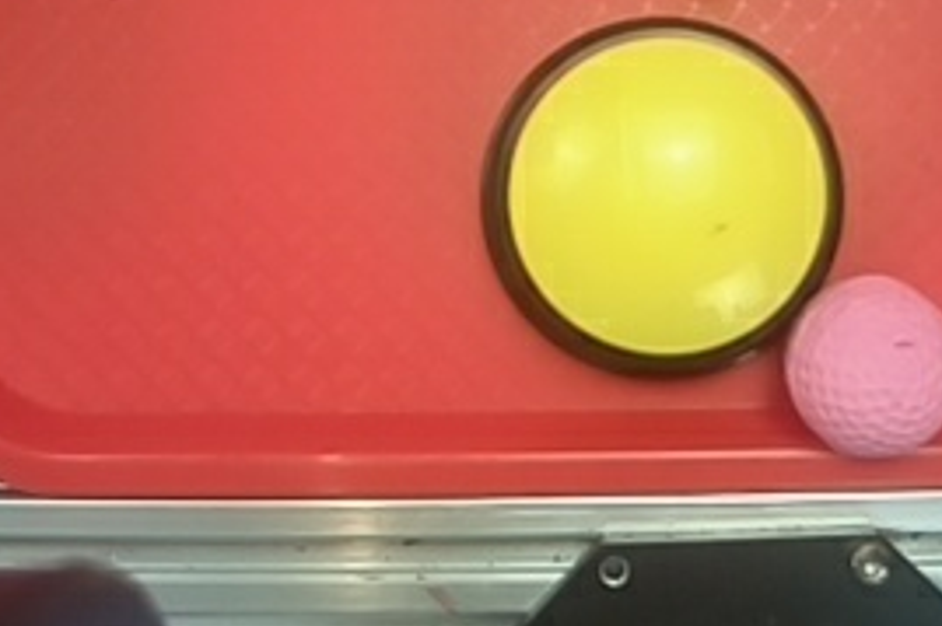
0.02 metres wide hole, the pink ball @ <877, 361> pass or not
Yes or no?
No.
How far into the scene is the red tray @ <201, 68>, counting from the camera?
Approximately 0.291 metres.
